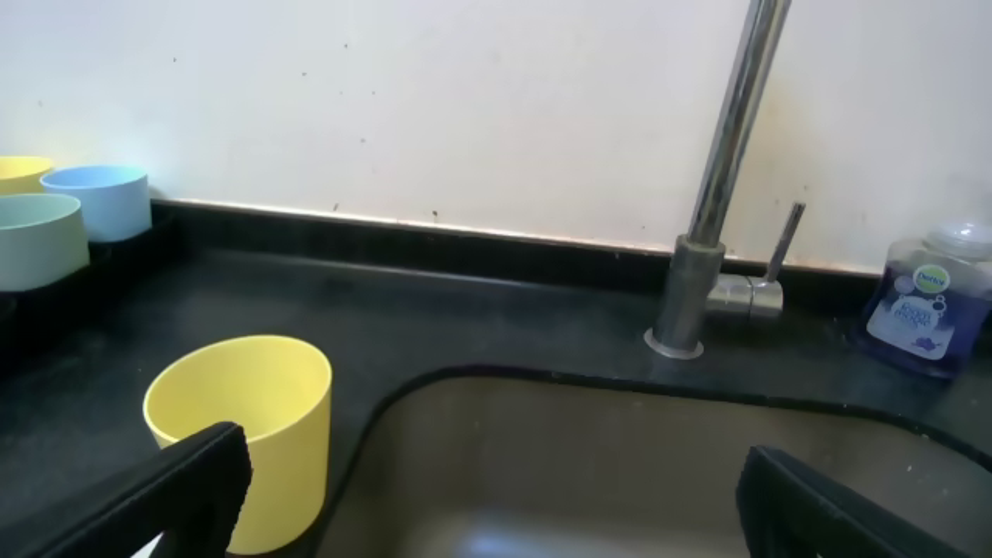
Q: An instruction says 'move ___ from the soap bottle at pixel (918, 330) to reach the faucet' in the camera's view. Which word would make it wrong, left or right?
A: right
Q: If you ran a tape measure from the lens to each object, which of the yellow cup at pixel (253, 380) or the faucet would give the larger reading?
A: the faucet
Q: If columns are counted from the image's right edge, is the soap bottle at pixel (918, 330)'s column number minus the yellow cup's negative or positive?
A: negative
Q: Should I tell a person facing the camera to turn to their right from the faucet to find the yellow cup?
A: yes
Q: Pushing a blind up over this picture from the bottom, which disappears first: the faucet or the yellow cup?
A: the yellow cup
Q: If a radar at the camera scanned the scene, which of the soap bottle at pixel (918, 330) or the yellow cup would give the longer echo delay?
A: the soap bottle
